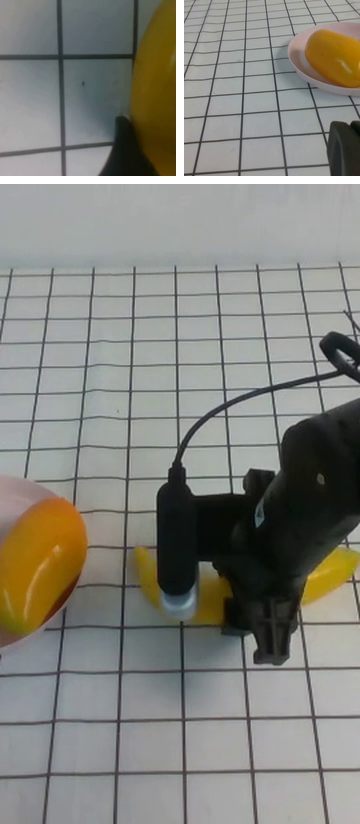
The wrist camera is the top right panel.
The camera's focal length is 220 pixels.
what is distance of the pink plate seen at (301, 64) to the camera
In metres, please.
Around 0.357 metres.
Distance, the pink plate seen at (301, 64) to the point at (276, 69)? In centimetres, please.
Estimated: 4.1 centimetres.
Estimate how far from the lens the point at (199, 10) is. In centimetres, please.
It's roughly 57.2 centimetres from the lens.
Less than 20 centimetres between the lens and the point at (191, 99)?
Nope
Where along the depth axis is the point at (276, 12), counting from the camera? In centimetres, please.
Somewhere near 52.2 centimetres.
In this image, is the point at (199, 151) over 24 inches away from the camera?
Nope
